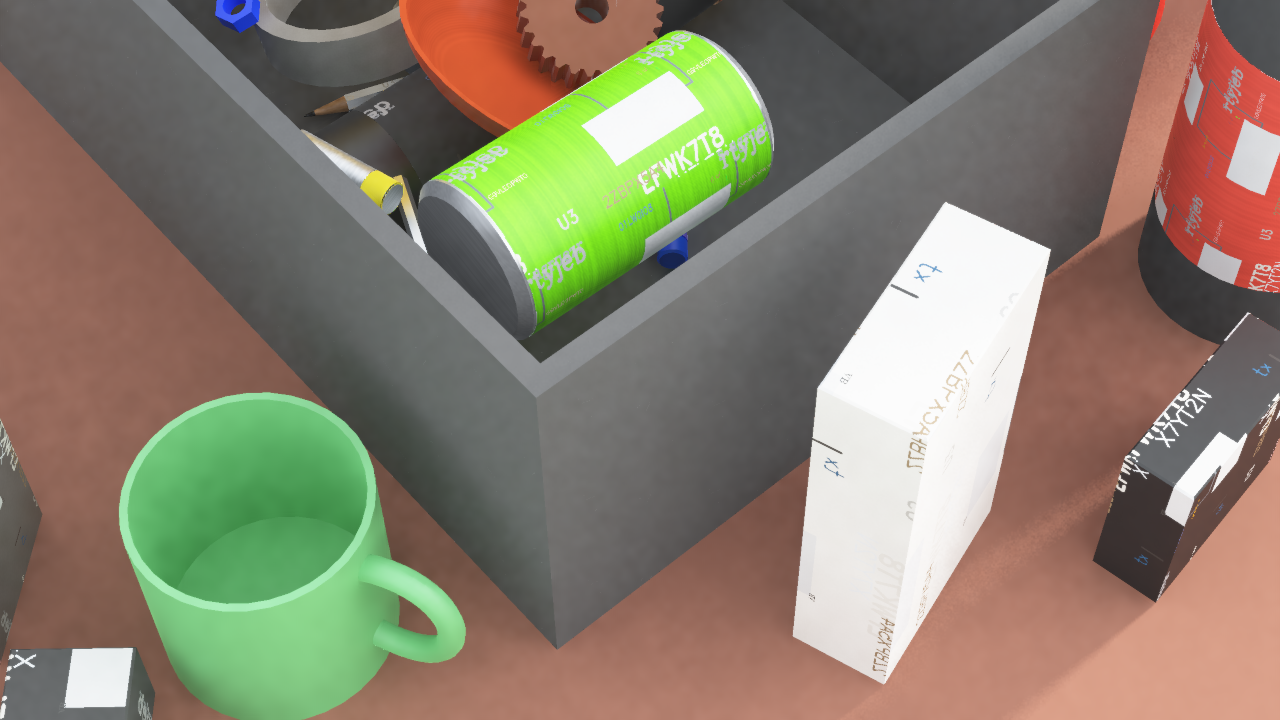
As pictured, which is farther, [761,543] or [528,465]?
[761,543]

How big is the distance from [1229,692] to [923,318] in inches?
8.50

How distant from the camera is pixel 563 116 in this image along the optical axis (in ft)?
2.61

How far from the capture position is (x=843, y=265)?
2.608 ft

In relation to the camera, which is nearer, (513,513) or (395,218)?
(513,513)

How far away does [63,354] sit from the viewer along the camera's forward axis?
3.023 feet

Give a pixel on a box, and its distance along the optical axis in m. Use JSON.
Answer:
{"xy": [1195, 461], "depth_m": 0.797}

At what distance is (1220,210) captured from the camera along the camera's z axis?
861 millimetres

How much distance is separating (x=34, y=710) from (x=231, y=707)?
0.234 feet

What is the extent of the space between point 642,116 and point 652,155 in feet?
0.05

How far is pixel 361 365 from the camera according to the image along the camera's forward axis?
0.83 meters

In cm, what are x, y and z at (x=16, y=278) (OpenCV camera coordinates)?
(-26.4, -3.4, 94.4)

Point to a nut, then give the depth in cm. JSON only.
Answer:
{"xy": [241, 18], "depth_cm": 93.3}

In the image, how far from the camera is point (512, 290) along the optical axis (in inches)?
30.48

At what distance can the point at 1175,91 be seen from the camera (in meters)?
1.00

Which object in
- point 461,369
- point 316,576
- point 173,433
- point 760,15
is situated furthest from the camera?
point 760,15

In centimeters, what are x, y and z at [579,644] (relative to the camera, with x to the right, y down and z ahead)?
(-2.3, 10.7, 84.3)

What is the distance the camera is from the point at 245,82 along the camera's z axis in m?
0.78

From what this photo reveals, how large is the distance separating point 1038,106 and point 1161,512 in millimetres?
155
